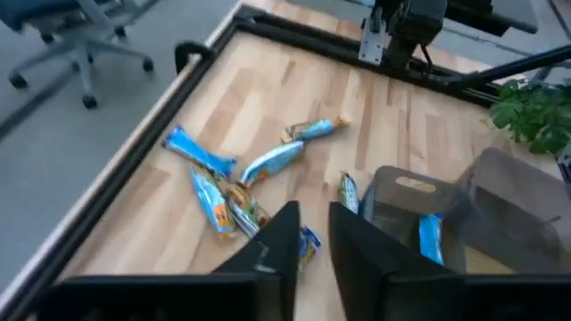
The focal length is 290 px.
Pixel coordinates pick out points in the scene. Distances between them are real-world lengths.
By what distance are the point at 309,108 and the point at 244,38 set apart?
238mm

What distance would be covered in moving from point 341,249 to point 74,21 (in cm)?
172.9

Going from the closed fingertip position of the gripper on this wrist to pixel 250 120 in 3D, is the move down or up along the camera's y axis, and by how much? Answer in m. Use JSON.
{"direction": "up", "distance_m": 0.094}

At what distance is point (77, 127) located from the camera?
142.3cm

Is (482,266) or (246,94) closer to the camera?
(482,266)

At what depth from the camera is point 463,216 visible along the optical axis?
40.2 cm

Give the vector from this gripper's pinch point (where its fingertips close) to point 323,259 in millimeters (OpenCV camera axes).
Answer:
(38, 112, 285)

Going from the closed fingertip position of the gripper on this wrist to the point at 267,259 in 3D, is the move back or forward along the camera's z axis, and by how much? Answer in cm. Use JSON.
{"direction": "back", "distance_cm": 4.6}

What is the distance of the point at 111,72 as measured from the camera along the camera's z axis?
1648 mm

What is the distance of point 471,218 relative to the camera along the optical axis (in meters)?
0.396

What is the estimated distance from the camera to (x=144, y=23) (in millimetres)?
1923

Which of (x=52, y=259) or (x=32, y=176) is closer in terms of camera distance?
(x=52, y=259)

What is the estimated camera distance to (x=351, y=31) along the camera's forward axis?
0.721 m

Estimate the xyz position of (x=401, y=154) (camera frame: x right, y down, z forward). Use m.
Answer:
(0.205, -0.016, 0.523)

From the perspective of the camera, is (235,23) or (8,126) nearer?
(235,23)

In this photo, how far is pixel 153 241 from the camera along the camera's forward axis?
14.69 inches

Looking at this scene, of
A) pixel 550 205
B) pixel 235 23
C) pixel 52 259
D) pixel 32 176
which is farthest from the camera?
pixel 32 176

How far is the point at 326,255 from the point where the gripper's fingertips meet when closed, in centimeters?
31.1

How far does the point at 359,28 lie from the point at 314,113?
0.341 m

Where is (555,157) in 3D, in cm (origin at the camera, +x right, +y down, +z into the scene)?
(54.0, -1.2, 57.8)

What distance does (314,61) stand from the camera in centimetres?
63.5

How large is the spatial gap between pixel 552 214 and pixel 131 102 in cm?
173.0

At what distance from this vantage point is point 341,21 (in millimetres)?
742

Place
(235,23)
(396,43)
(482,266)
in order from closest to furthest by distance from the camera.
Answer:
(482,266) → (396,43) → (235,23)

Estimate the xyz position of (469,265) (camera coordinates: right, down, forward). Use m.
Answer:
(0.266, 0.149, 0.419)

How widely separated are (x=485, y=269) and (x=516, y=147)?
0.299 metres

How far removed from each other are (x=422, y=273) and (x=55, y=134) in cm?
176.4
